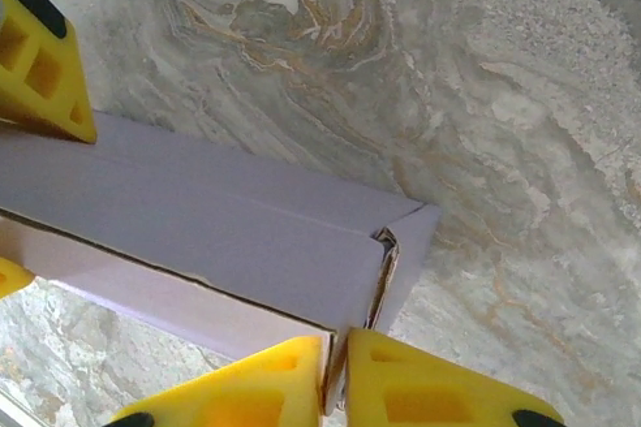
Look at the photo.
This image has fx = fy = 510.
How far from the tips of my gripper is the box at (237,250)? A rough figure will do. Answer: approx 1 inch
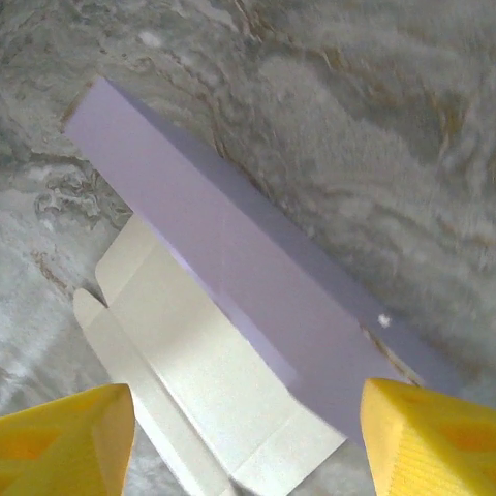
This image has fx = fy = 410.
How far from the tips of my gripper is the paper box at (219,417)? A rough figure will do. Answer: approx 10 inches
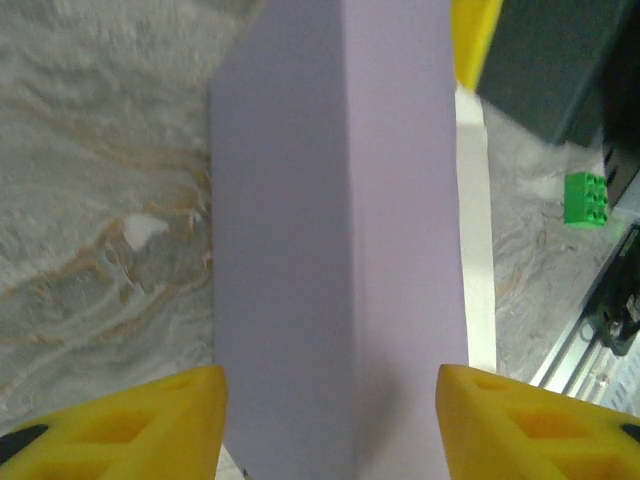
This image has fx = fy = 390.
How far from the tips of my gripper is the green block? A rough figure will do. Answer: approx 14 inches
